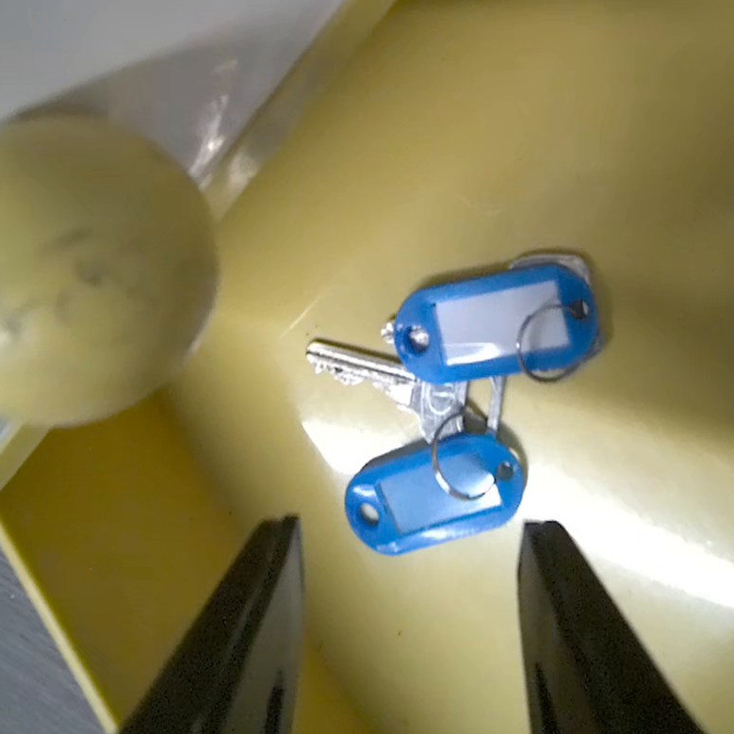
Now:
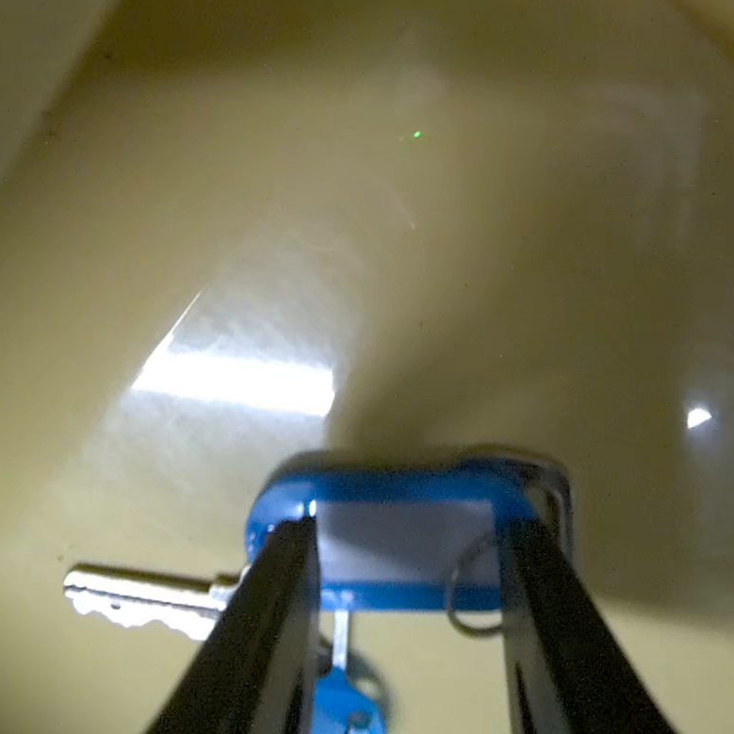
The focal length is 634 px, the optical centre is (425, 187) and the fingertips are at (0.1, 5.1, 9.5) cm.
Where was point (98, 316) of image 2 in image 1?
[361, 172]
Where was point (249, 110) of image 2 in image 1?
[488, 33]
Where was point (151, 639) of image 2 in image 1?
[360, 398]
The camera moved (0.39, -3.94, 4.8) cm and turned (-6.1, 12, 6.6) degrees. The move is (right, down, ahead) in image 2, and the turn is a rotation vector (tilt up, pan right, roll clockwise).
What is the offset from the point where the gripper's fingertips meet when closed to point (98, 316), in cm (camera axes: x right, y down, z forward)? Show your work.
In image 1: (361, 172)
Lens distortion: small
Corrected for the turn = (361, 172) rotated by (6.1, -12, -6.6) degrees = (216, 118)
Parallax in y = 118 - 316 = -198 px
Pixels from centre = 118 - 187 = -69 px
Depth = (focal length * move down - pixels from centre * move ahead) / parallax = (634 * (-3.94) - (-69) * 4.8) / (-198) = (-2497.96 - (-331.2)) / (-198) = -2166.76 / (-198) = 10.9 cm
Right of the camera = (x - centre x) * depth / focal length = (98 - 425) * 10.9 / 634 = -5.6 cm
Down from the camera = (y - centre y) * depth / focal length = (316 - 187) * 10.9 / 634 = 2.2 cm
From the fingertips = (right, down, depth) - fingertips = (-5.6, 2.2, 10.9) - (0.1, 5.1, 9.5) = (-5.7, -2.9, 1.4) cm
If I closed now, would that point be between the fingertips? no
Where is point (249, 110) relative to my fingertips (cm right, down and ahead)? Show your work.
In image 1: (488, 33)
Lens distortion: small
Corrected for the turn = (488, 33) rotated by (6.1, -12, -6.6) degrees = (332, -40)
Parallax in y = -40 - 110 = -150 px
Pixels from centre = -40 - 187 = -227 px
Depth = (focal length * move down - pixels from centre * move ahead) / parallax = (634 * (-3.94) - (-227) * 4.8) / (-150) = (-2497.96 - (-1089.6)) / (-150) = -1408.36 / (-150) = 9.4 cm
Right of the camera = (x - centre x) * depth / focal length = (249 - 425) * 9.4 / 634 = -2.6 cm
Down from the camera = (y - centre y) * depth / focal length = (110 - 187) * 9.4 / 634 = -1.1 cm
From the fingertips = (right, down, depth) - fingertips = (-2.6, -1.1, 9.4) - (0.1, 5.1, 9.5) = (-2.7, -6.2, -0.1) cm
If I closed now, would that point be between the fingertips? no
